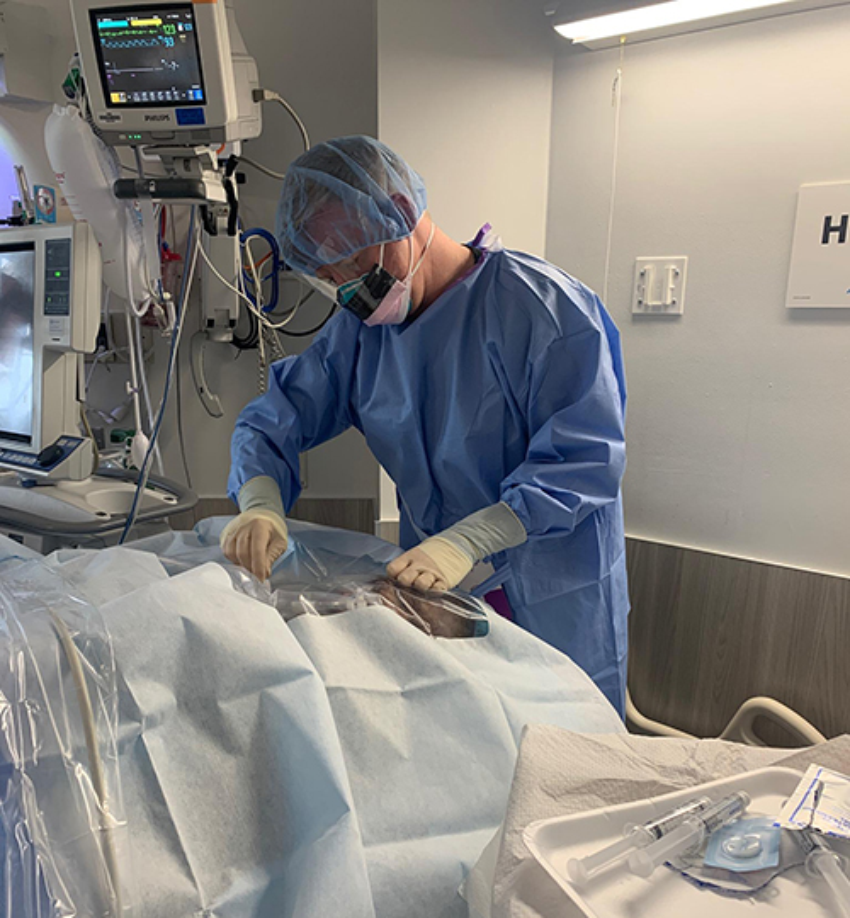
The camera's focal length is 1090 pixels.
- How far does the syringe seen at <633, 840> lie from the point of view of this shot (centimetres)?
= 101.0
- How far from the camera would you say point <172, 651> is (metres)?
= 1.118
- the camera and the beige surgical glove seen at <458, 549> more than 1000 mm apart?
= yep
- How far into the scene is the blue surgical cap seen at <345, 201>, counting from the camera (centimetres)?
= 166.7
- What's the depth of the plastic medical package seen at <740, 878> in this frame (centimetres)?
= 99.7
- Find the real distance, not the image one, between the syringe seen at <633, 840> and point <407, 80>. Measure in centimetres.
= 174.3
